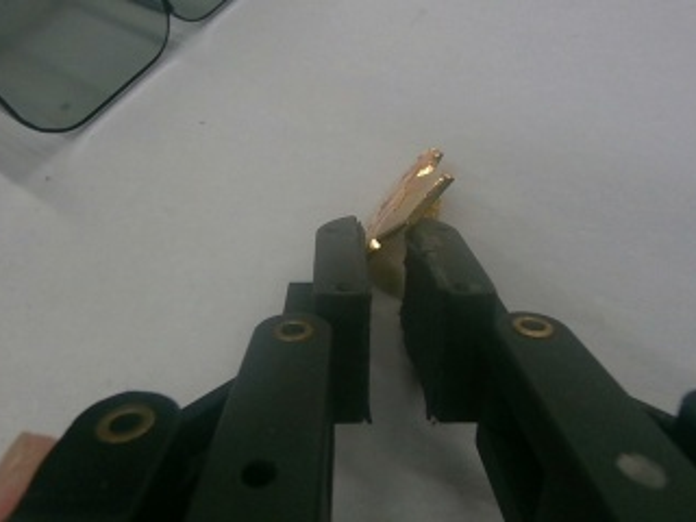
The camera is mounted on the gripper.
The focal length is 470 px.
The camera is separated from pixel <218, 122> by 6 inches.
Pixel <212, 209> lies at roughly 5 inches from the camera.
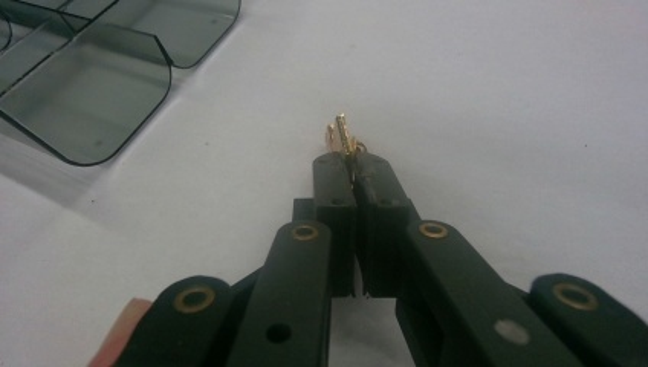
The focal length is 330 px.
The camera is separated from pixel <193, 208> by 5 inches.
Pixel <621, 196> lies at roughly 4 inches from the camera.
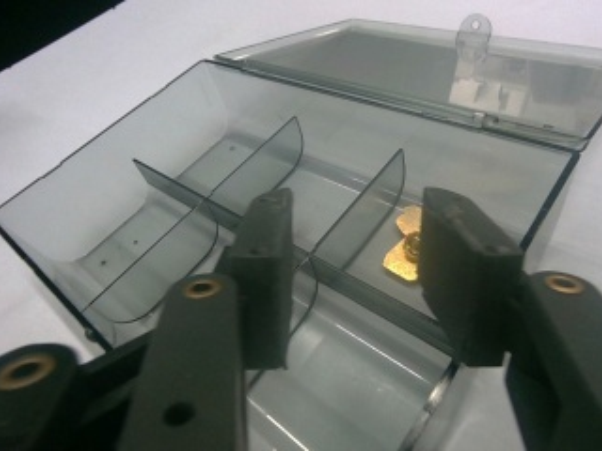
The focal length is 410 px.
The camera is separated from pixel <121, 254> by 8 inches.
Pixel <93, 324> lies at roughly 5 inches from the camera.
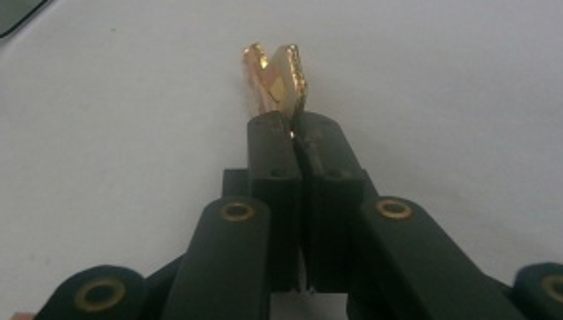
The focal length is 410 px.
The camera is separated from pixel <126, 105> by 5 inches.
Pixel <295, 284> lies at roughly 4 inches from the camera.
